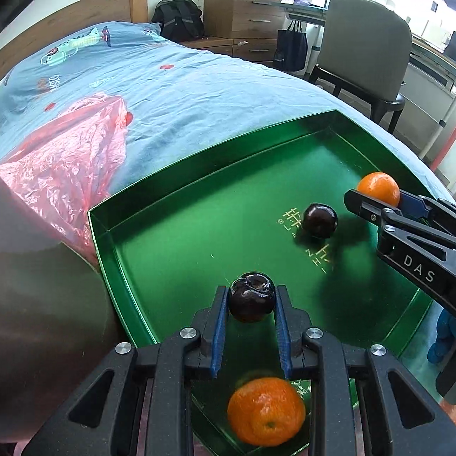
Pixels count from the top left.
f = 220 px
If you subtract the horizontal image position of the dark plum from that of the orange at (379,188), measured from the left edge, is the result positive? Answer: yes
Along the image's horizontal, which way should someone push the orange at (379,188) to move it toward the dark plum, right or left? Answer: left
